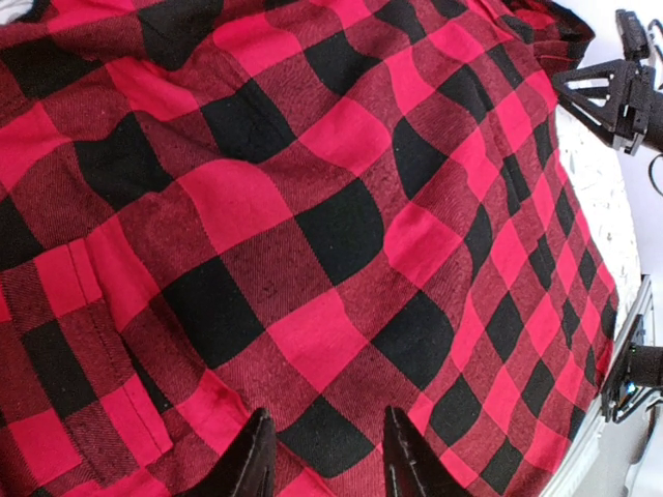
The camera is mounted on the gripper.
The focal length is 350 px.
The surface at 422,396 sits one hundred seventy-three millimetres from the camera.
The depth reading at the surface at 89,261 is one hundred twenty-six millimetres.
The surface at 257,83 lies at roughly one hundred sixty-four millimetres from the camera.
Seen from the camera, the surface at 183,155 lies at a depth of one hundred thirty-seven millimetres.
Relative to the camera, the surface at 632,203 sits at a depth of four hundred thirty-two millimetres.
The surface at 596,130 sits two hundred eighty-one millimetres from the camera.
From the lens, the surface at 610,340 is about three hundred twenty-five millimetres away.
